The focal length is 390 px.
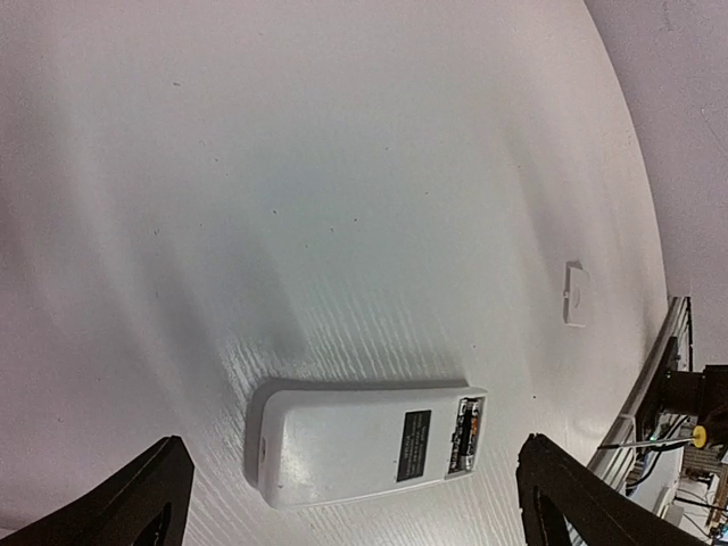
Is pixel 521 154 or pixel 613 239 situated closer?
pixel 521 154

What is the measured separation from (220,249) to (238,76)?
8.0 centimetres

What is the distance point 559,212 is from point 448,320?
0.16 metres

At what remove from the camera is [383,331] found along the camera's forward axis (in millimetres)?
191

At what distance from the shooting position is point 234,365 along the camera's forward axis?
0.15 meters

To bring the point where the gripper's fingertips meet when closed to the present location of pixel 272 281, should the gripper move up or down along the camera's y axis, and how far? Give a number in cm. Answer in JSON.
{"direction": "up", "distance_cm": 4.6}

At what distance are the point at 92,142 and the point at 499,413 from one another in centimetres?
27.6

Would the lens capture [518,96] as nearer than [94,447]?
No

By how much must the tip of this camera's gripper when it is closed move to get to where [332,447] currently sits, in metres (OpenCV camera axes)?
(-0.009, 0.025, 0.061)

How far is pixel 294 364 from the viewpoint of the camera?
166 mm

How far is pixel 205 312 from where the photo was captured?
14.7 cm

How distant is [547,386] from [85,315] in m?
0.30

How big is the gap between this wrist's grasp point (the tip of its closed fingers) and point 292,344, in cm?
8.0

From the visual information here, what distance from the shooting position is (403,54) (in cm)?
20.9

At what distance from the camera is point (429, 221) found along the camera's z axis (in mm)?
210

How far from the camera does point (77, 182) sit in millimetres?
122

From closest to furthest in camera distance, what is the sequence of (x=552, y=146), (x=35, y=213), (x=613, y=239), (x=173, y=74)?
1. (x=35, y=213)
2. (x=173, y=74)
3. (x=552, y=146)
4. (x=613, y=239)

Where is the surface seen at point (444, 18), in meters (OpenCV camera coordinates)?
(0.065, -0.176, 0.233)

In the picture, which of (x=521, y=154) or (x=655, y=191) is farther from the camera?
(x=655, y=191)

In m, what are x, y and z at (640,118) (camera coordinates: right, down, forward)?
(0.431, -0.221, 0.442)

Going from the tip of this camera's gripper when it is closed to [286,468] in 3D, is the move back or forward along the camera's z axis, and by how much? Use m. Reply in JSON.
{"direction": "forward", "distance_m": 0.050}

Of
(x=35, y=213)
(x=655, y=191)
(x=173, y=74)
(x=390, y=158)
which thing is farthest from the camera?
(x=655, y=191)

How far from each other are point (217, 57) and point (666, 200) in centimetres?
62.8

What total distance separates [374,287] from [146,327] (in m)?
0.11

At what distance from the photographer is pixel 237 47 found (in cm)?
15.7

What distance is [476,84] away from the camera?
24.3cm

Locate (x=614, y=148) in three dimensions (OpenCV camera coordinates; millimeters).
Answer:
(315, -142, 379)
